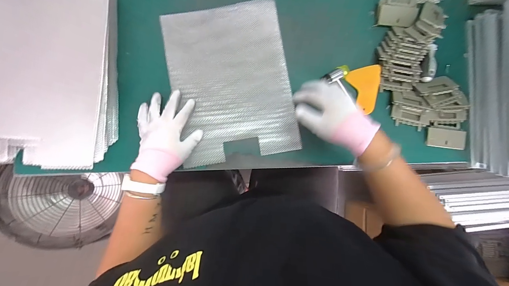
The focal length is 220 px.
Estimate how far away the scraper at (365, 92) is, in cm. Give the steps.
Edges: (367, 66), (367, 114)
Actual size ≈ 10.8 cm
Apparent size = 114 - 66 = 48 px
Depth = focal length × actual size / apparent size = 220 × 10.8 / 48 = 49.5 cm
